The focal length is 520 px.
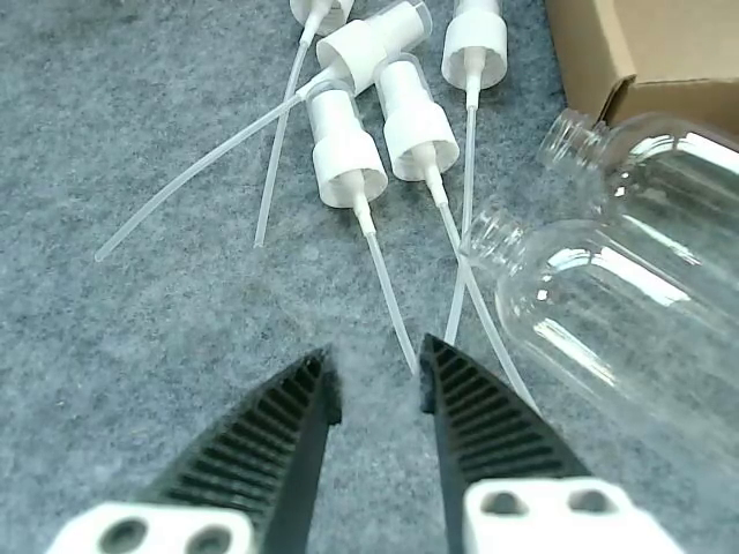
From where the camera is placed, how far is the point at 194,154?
190 millimetres

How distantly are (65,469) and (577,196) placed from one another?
7.13 inches

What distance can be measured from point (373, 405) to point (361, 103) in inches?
4.25

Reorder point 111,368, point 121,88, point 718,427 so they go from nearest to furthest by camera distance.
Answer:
1. point 718,427
2. point 111,368
3. point 121,88

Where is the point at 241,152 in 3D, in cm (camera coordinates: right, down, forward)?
(-4.5, -4.4, 18.9)

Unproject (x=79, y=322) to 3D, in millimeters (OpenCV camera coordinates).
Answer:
(-96, 16, 174)

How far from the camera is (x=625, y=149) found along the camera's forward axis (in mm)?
154

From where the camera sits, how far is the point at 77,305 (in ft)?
0.579

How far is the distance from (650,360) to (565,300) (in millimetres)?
28

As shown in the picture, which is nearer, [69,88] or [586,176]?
[586,176]

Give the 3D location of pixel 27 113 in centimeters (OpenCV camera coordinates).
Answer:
(-13.4, -6.3, 20.4)

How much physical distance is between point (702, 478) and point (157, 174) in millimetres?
195

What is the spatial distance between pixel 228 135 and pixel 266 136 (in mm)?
14

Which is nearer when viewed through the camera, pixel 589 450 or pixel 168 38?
pixel 589 450

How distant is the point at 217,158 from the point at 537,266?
0.385 ft

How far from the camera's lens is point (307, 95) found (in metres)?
0.192

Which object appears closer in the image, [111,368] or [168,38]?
[111,368]

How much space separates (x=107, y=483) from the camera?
156mm

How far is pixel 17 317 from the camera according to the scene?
0.177 m

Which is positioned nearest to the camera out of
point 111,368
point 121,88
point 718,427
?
point 718,427

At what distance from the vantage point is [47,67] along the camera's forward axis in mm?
211

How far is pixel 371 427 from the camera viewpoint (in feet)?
0.503

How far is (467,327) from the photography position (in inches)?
6.31
